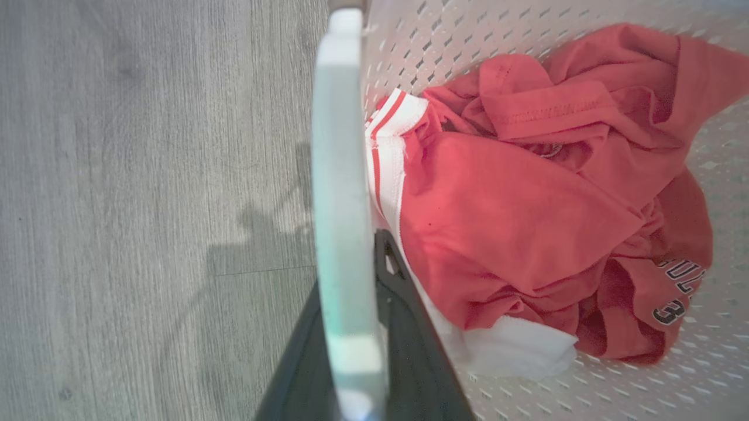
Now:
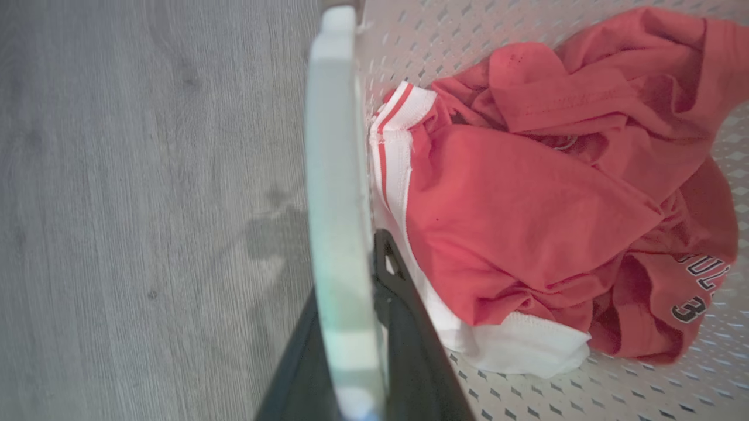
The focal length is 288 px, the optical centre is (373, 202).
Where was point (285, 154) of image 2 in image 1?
[268, 183]
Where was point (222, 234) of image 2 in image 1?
[168, 307]
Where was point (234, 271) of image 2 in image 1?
[188, 363]
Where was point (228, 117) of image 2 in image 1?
[183, 126]
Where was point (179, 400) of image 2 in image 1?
out of view
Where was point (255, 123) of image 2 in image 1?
[224, 136]
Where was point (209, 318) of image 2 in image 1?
out of view
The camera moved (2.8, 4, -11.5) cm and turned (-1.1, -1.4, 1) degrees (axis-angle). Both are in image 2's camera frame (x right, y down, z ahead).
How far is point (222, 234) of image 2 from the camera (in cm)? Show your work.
In image 1: (168, 307)
Lens distortion: small
Without the rotation = (168, 307) rotated by (1.1, 1.4, -1) degrees = (182, 302)
Shift in y = 302 - 234 = 68 px
Pixels from centre = 302 - 202 = 100 px
Depth = (focal length * move down - pixels from centre * move ahead) / shift = (288 * 4 - 100 * (-11.5)) / 68 = (1152 - (-1150)) / 68 = 2302 / 68 = 33.9 cm
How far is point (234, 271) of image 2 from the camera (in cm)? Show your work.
In image 1: (188, 363)
Lens distortion: small
Without the rotation = (188, 363) rotated by (1.1, 1.4, -1) degrees = (202, 357)
Shift in y = 357 - 271 = 86 px
Pixels from centre = 357 - 202 = 155 px
Depth = (focal length * move down - pixels from centre * move ahead) / shift = (288 * 4 - 155 * (-11.5)) / 86 = (1152 - (-1782.5)) / 86 = 2934.5 / 86 = 34.1 cm
